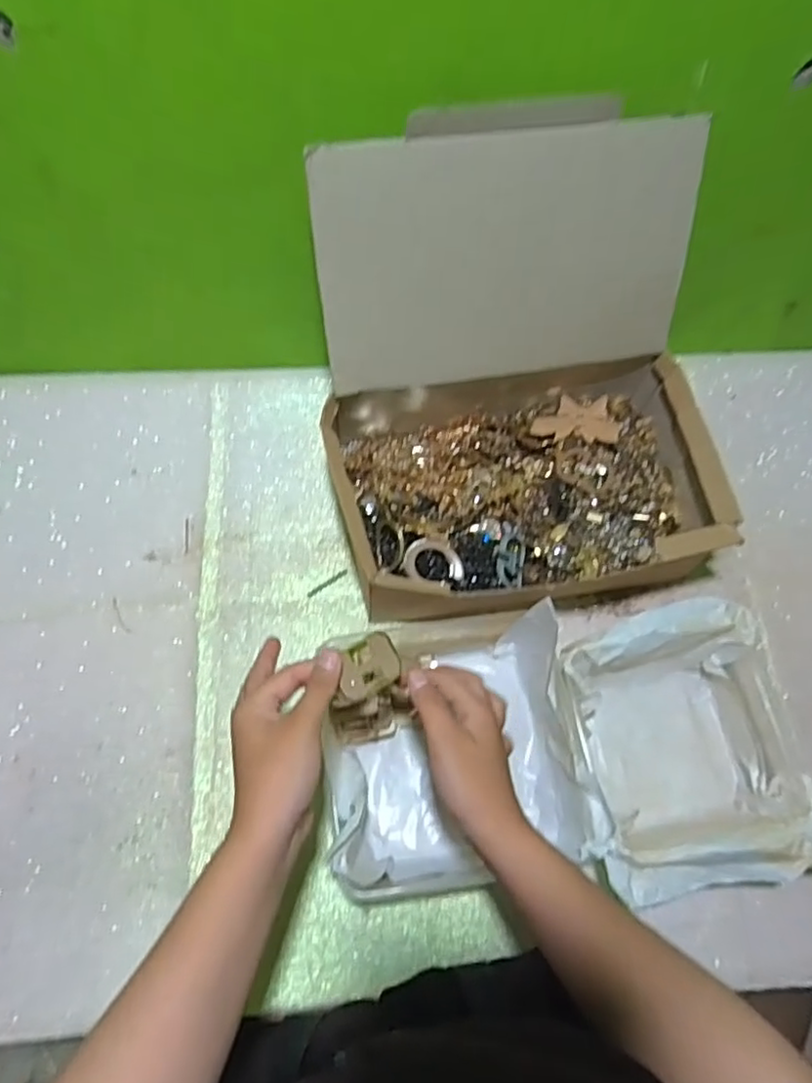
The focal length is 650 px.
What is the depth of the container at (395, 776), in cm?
52.9
